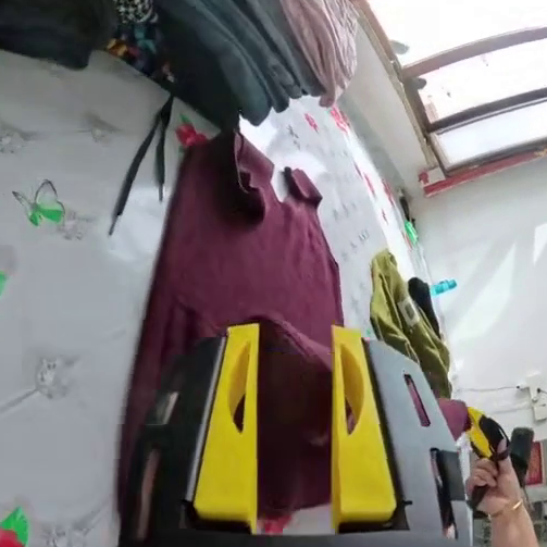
Of the two, the spot at x=286, y=201 and the spot at x=78, y=136, the one nearest the camera is the spot at x=78, y=136.
The distance of the spot at x=78, y=136 from the spot at x=330, y=114 is about 130.7 centimeters.
The camera sees the spot at x=246, y=218 at a depth of 49.1 centimeters.
